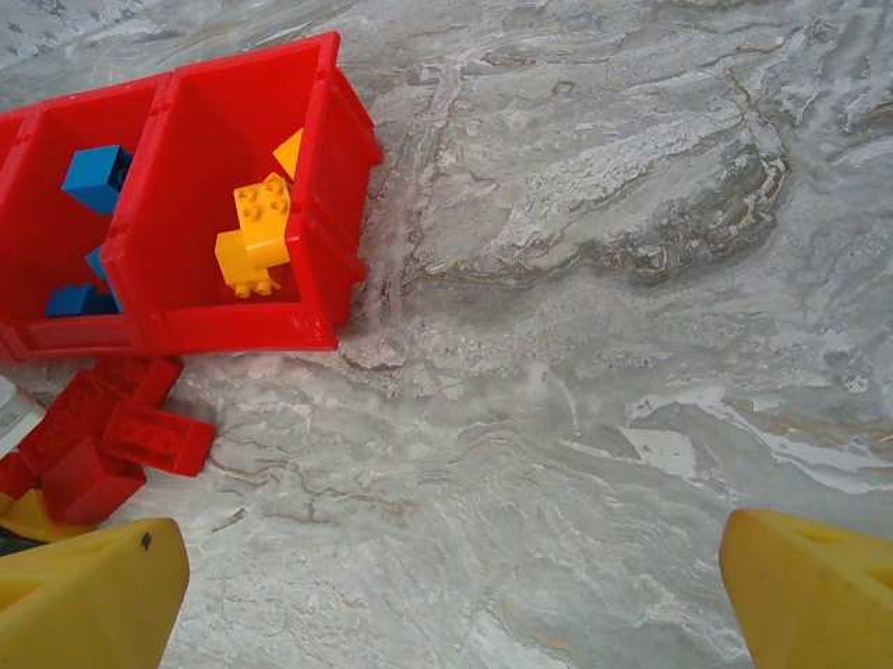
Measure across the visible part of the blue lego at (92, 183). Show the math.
True span ~ 4.4 cm
Edge pixels: (85, 205), (106, 146)
Span in pixels = sqrt((106 - 85)**2 + (205 - 146)**2) = 63 px
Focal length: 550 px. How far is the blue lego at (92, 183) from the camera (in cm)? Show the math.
Distance = focal length * true span / span in pixels = 550 * 4.4 / 63 = 38.4 cm
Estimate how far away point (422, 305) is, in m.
0.322
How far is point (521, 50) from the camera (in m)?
0.372
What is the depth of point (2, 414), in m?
0.249
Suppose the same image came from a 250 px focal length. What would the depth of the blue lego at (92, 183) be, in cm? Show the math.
Distance = focal length * true span / span in pixels = 250 * 4.4 / 63 = 17.5 cm
